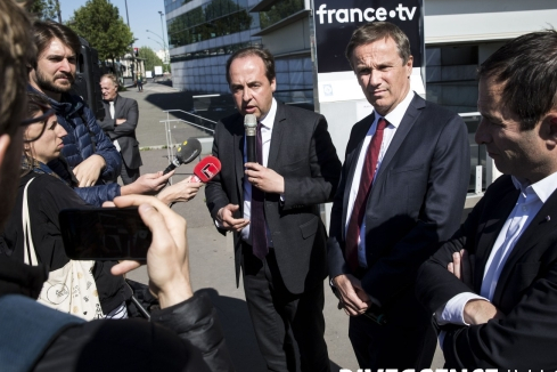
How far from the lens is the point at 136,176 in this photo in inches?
323

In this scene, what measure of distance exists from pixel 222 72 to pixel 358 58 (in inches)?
1525

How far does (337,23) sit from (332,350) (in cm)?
308

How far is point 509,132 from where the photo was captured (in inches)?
64.7

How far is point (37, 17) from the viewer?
1.04 meters

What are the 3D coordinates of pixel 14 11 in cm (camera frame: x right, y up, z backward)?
(-44, 29, -82)

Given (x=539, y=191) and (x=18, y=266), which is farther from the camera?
(x=539, y=191)

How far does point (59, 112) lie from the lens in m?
3.24

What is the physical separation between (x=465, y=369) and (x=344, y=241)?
44.9 inches

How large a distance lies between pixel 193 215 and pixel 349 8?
14.2 feet

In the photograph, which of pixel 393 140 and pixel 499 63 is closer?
pixel 499 63

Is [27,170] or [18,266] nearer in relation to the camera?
[18,266]

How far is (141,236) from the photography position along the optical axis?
3.87ft

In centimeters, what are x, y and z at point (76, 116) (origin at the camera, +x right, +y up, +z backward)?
(-144, 49, -348)

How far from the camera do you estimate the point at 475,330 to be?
1594 mm

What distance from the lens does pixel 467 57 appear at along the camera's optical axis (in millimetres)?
16455

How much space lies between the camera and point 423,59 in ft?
16.6

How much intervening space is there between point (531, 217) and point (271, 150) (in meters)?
1.78

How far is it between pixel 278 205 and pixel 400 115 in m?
0.96

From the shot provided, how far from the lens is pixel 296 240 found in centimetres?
307

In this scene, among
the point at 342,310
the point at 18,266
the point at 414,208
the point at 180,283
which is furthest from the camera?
the point at 342,310

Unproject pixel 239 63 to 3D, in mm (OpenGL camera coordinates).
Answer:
(-247, 783, -3072)

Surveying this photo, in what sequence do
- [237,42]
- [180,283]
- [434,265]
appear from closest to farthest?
[180,283], [434,265], [237,42]
